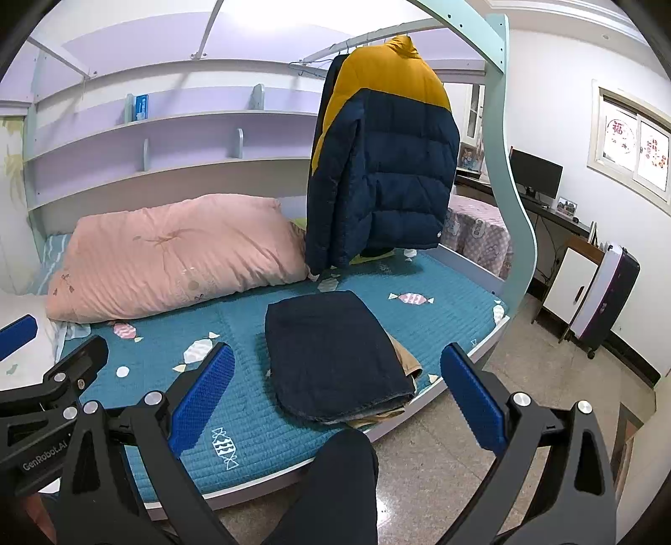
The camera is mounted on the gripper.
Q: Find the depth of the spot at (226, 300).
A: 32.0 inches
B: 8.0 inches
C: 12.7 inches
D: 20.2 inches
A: A
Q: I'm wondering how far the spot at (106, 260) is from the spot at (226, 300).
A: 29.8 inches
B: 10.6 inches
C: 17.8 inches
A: C
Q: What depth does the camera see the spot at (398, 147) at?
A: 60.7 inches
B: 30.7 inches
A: B
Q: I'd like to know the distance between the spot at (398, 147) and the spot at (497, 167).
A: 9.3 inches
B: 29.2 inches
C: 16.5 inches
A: C
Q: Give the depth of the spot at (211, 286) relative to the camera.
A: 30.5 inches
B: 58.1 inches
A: A
